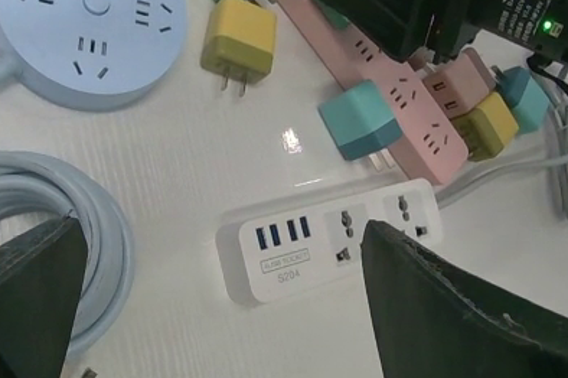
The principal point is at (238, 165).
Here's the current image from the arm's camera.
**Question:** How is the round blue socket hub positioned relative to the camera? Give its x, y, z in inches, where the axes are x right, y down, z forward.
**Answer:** (-3.3, -3.5, 12.2)

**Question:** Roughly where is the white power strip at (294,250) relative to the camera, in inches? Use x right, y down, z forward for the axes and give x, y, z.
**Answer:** (1.3, 2.0, 13.2)

